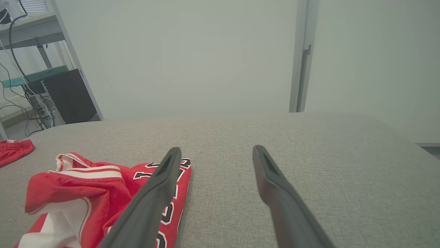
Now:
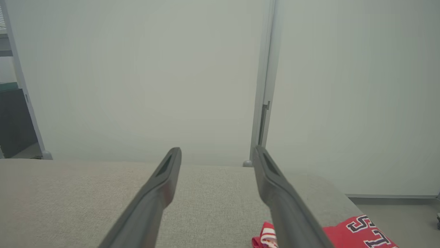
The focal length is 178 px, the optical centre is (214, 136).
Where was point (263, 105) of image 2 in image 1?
[304, 50]
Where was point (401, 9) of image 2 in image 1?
out of view
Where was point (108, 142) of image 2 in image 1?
[154, 106]
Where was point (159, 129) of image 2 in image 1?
[198, 89]
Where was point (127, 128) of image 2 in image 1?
[169, 91]
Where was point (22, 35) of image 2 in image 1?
[68, 14]
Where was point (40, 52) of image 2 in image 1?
[86, 28]
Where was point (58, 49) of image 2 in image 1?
[100, 22]
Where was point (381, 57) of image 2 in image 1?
out of view
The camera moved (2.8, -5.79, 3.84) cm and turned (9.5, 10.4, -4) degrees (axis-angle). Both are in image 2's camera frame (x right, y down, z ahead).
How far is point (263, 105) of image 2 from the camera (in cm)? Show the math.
Match in image 1: (304, 50)
Lens distortion: small
Without the rotation = (304, 50) rotated by (-9.5, -10.4, 4) degrees = (267, 93)
Shift in y = 93 - 105 = -12 px
Pixels from centre = 93 - 136 = -43 px
Depth = (focal length × move down - pixels from centre × move ahead) / shift = (178 × (-5.79) - (-43) × 3.84) / (-12) = (-1030.62 - (-165.12)) / (-12) = -865.5 / (-12) = 72.1 cm
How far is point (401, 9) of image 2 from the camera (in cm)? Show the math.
Match in image 1: out of view, so can't triangulate
Estimated depth ≈ 57.2 cm
